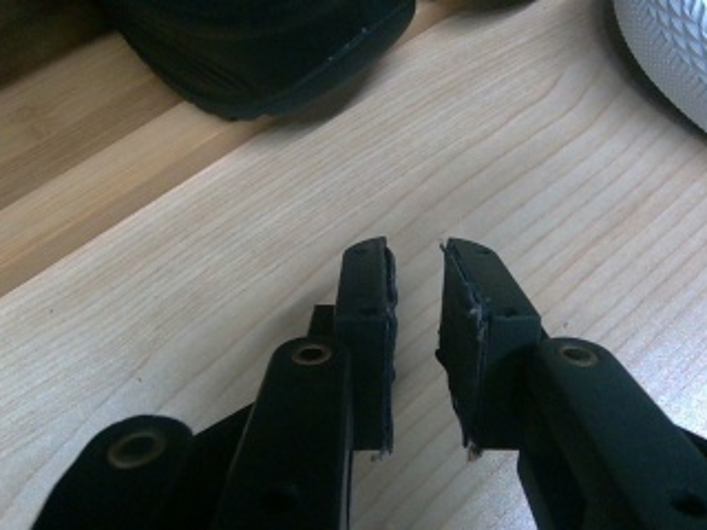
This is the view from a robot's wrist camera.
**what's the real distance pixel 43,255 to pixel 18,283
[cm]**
1.2 centimetres.

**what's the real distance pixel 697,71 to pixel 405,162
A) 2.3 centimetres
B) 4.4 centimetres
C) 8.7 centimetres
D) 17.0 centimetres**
C

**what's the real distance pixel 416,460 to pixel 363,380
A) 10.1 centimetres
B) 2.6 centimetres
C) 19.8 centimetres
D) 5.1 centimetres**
D

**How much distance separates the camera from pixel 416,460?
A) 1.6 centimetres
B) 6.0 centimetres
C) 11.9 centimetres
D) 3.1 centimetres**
C

